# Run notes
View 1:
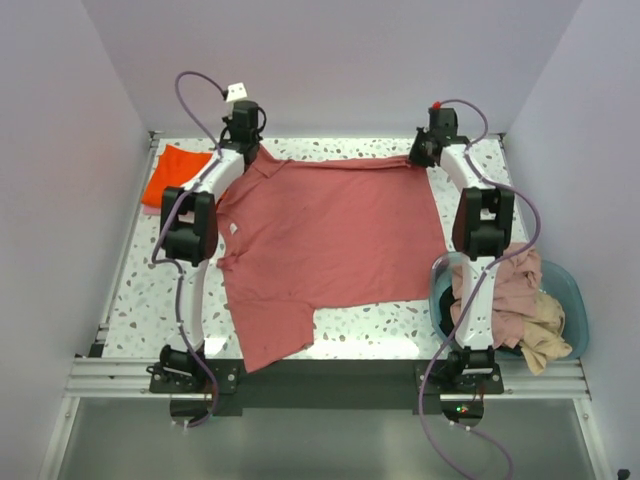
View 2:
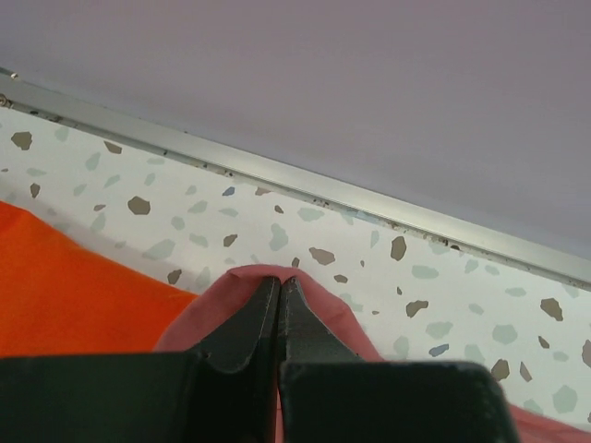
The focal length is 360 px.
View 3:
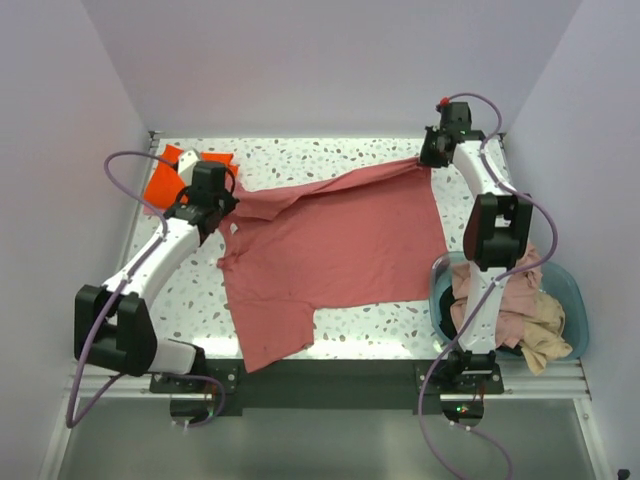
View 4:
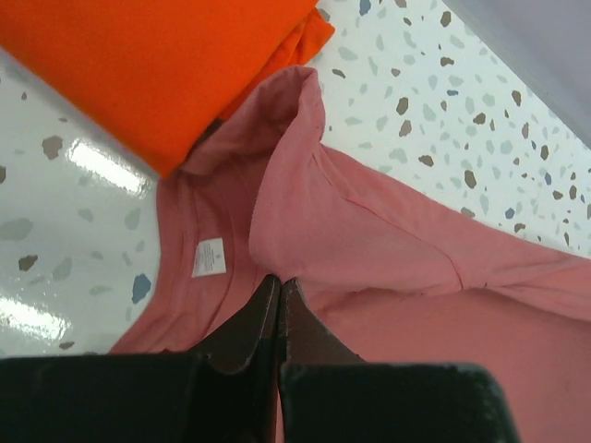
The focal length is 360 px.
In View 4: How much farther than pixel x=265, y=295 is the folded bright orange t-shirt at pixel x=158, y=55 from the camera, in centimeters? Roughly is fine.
~11 centimeters

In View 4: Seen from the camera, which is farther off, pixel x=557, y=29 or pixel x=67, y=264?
pixel x=557, y=29

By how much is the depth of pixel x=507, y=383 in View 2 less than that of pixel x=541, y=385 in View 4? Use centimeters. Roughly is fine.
17 centimeters

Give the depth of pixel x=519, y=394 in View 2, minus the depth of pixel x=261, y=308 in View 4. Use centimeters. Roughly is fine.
15 centimeters

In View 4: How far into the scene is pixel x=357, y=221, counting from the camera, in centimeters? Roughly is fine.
~31 centimeters

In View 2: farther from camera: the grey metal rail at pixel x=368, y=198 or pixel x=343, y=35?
the grey metal rail at pixel x=368, y=198

